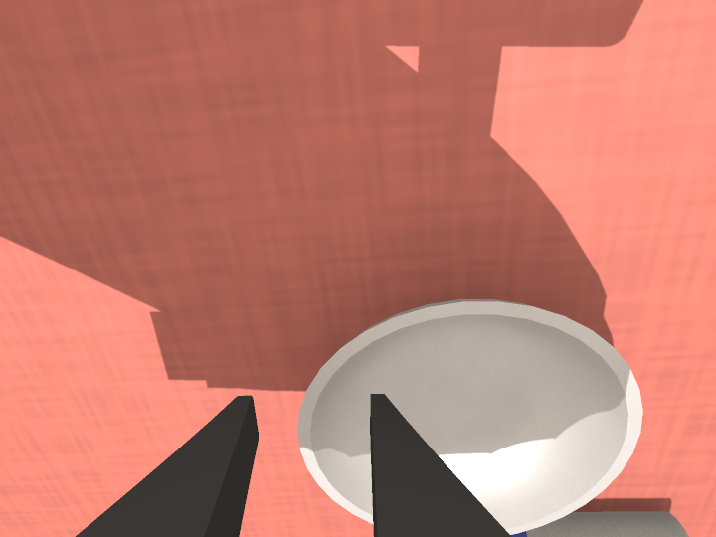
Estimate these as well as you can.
Q: Depth estimate for the bowl near x=479, y=407, please. Measure in millimetres.
A: roughly 121 millimetres
Q: Let me know the depth of the spot at x=121, y=369. Measure in millimetres.
A: roughly 125 millimetres
Q: Of the spot at x=25, y=486 and the spot at x=276, y=67, which lies nearer to the camera?
A: the spot at x=276, y=67
Q: Of the two, the spot at x=294, y=117 and the spot at x=645, y=347, which one is farther back?
A: the spot at x=645, y=347
Q: what is distance of the spot at x=614, y=147 to the camera
Measure in millimetres.
A: roughly 91 millimetres
Q: Find the depth of the spot at x=225, y=276. Measure in millimetres.
A: roughly 110 millimetres
Q: What's the as-the-crow-flies distance from the bowl near x=479, y=407 to the spot at x=225, y=276? Measure in millimetres.
A: roughly 74 millimetres
